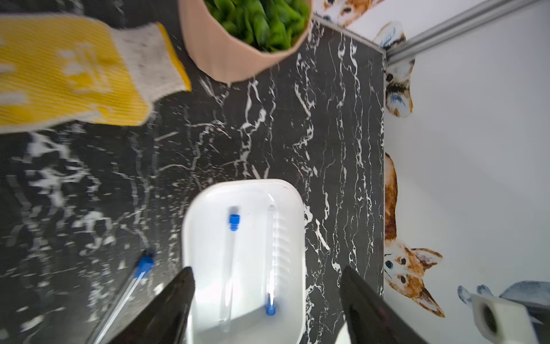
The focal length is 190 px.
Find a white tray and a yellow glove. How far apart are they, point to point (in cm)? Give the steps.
White tray: at (249, 195), depth ~ 30.5 cm
Yellow glove: at (79, 69), depth ~ 20.0 cm
Offset in the image plane ~ 21.5 cm
Depth offset = 30.5 - 20.0 = 10.5 cm
Total distance = sqrt(offset in the image plane**2 + depth offset**2) = sqrt(21.5**2 + 10.5**2) = 23.9 cm
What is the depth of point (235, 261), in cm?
29.8
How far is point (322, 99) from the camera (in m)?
0.39
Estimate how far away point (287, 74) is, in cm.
34.4
